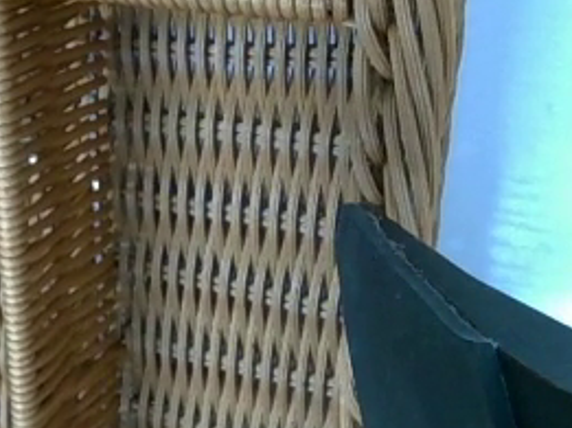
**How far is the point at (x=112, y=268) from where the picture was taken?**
About 0.268 metres.

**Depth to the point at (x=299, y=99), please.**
About 0.228 metres from the camera.

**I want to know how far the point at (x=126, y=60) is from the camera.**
Its depth is about 0.239 metres.

